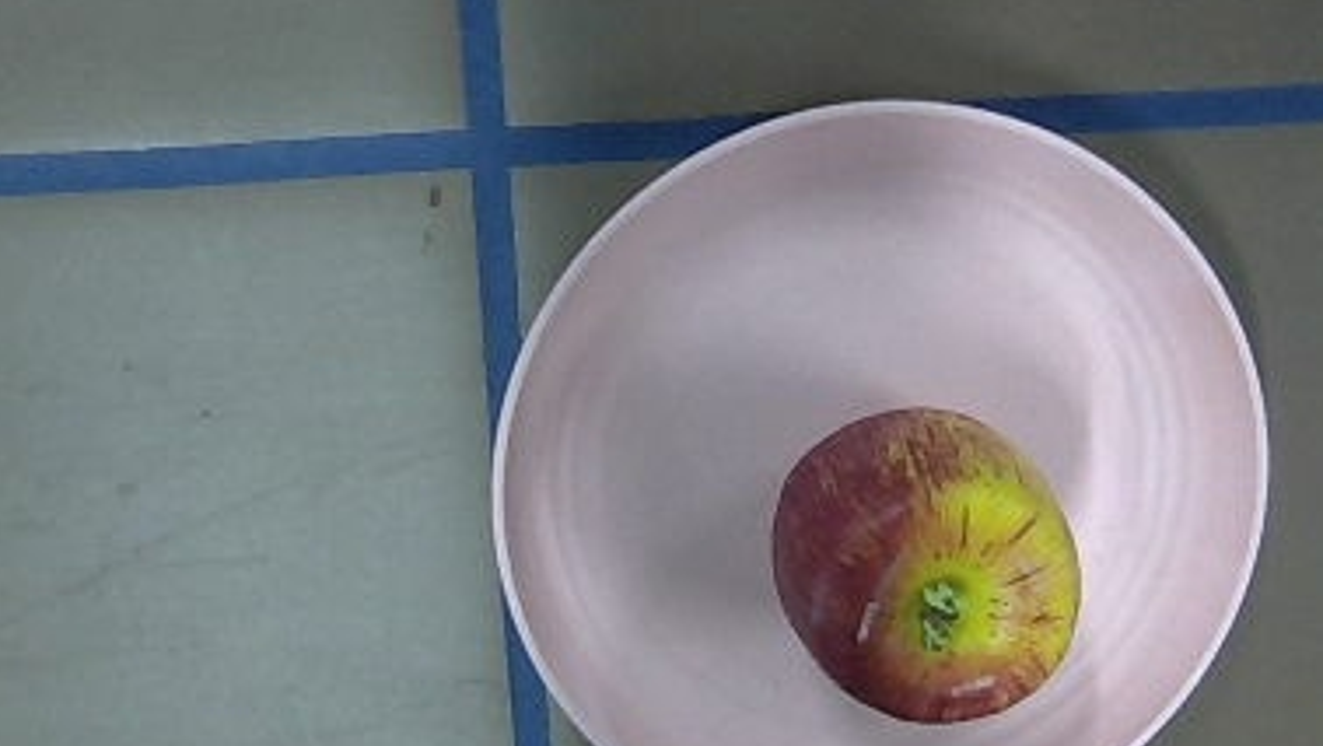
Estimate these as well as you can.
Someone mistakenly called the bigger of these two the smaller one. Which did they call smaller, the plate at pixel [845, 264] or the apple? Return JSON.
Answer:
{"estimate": "the plate"}
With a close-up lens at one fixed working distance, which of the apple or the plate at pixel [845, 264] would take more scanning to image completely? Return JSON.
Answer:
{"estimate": "the plate"}
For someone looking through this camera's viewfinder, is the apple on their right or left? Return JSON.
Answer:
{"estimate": "right"}
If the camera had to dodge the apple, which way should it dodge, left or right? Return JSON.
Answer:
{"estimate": "left"}
